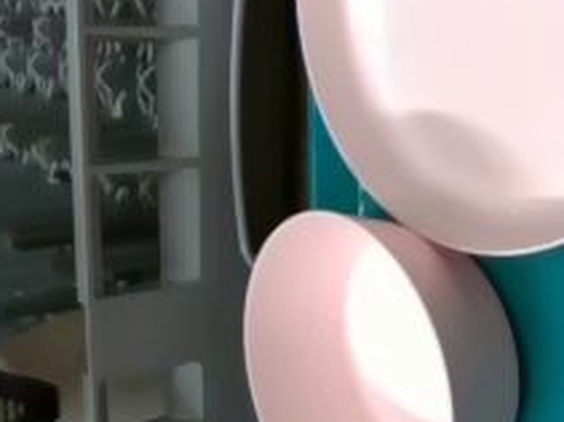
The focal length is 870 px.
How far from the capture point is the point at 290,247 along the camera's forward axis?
329 mm

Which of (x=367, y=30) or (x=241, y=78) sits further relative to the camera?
(x=241, y=78)

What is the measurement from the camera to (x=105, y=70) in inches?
13.41

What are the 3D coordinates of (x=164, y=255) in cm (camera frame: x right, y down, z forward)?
(-4.8, 1.8, 37.0)

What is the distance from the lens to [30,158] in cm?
64.2

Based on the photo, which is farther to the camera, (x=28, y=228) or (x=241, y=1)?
(x=28, y=228)

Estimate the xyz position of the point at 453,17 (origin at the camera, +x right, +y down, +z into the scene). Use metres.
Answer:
(0.061, -0.068, 0.303)

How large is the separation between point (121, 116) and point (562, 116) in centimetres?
17.2

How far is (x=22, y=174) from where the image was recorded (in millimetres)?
643

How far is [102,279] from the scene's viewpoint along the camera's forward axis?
1.157 feet

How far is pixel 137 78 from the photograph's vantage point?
35.1cm

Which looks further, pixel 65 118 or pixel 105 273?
pixel 65 118

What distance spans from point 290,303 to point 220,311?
0.140 ft

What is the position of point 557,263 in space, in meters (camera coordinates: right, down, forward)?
(0.090, 0.017, 0.276)

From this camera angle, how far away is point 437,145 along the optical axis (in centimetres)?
31.3

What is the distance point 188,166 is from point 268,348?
8.1cm

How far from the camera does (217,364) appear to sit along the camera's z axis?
1.260 feet

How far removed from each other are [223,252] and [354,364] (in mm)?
73

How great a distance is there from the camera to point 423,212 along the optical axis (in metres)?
0.30

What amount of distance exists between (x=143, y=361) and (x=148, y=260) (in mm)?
42

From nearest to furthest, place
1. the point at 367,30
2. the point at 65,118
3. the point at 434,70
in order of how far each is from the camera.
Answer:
the point at 434,70 → the point at 367,30 → the point at 65,118

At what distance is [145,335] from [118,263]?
32mm

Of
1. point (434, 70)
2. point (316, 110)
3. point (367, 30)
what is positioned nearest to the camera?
point (434, 70)
